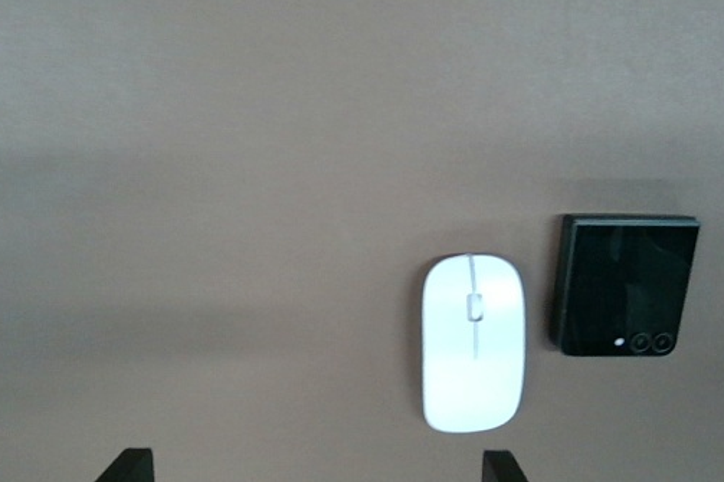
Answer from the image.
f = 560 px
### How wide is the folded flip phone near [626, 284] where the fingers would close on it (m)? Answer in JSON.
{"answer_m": 0.076}

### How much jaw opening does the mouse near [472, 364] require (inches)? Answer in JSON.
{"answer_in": 2.3}

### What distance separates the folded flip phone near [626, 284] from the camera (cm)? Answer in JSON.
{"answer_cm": 31.7}

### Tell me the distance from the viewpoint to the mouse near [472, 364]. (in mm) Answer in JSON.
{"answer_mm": 315}

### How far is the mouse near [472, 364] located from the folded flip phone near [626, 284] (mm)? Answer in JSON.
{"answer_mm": 100}

